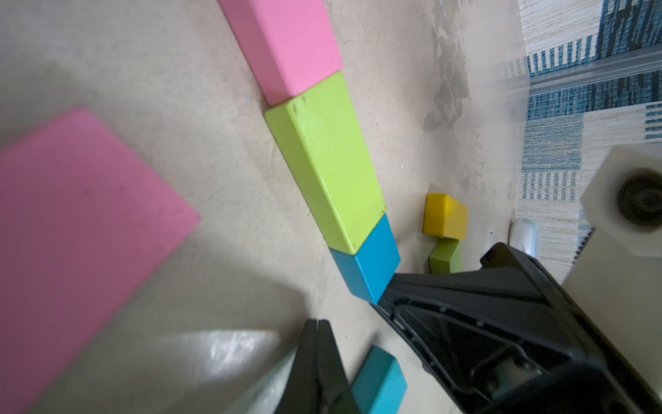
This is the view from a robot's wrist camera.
Measure the lime green block at column 313, row 124 for me, longest side.
A: 0.057 metres
B: 0.025 metres
C: 0.037 metres
A
Between the pink block at column 283, row 30 and the small teal square at column 369, row 268, which is nearer the lens?
A: the pink block
B: the small teal square
A
Let me check the distance from the pink block at column 283, row 30 to the small teal square at column 369, row 268.
A: 0.039 metres
B: 0.085 metres
B
Give the 3D distance separating the lime green block at column 313, row 124 and the yellow block at column 447, row 213.
A: 0.076 metres
B: 0.226 metres
C: 0.390 metres
D: 0.131 metres
D
